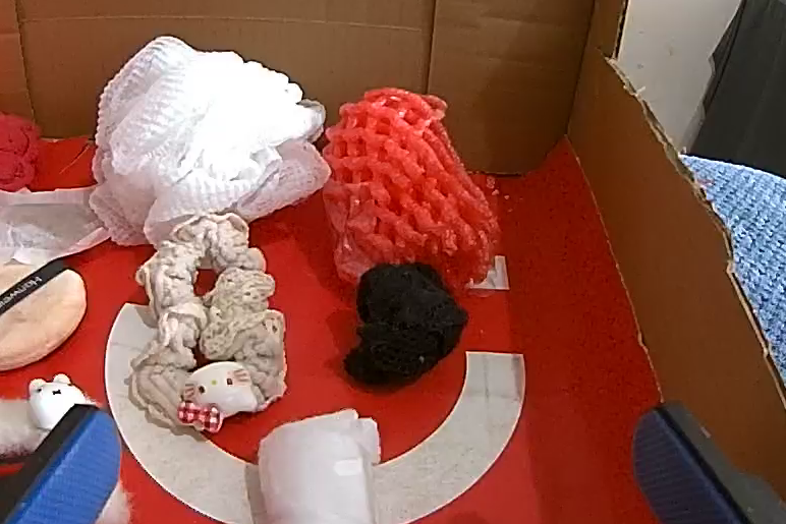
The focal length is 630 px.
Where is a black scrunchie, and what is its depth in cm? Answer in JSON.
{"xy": [404, 324], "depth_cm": 17.7}
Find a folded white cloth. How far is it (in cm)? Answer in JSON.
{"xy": [328, 517], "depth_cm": 12.9}
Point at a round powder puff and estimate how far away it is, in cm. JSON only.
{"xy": [12, 313], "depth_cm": 17.8}
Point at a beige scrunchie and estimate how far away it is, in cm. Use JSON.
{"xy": [216, 313], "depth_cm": 18.2}
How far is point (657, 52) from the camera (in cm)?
115.1
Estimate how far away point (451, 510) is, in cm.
15.3
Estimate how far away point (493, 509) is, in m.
0.15
